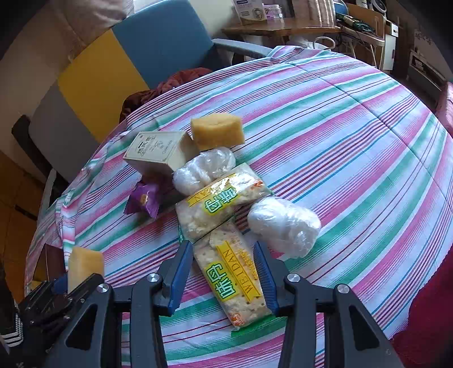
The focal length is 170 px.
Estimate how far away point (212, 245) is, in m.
0.157
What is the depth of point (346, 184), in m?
0.158
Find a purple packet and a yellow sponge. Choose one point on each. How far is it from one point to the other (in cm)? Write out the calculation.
Purple packet: pixel (145, 197), depth ≈ 19.8 cm
Yellow sponge: pixel (213, 130), depth ≈ 18.7 cm
Offset in the image plane ≈ 11.2 cm
Depth offset = 19.8 − 18.7 = 1.1 cm
Straight-line distance = √(offset in the image plane² + depth offset²) = √(11.2² + 1.1²) = 11.3 cm
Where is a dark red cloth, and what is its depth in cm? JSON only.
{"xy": [139, 98], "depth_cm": 45.7}
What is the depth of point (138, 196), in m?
0.198
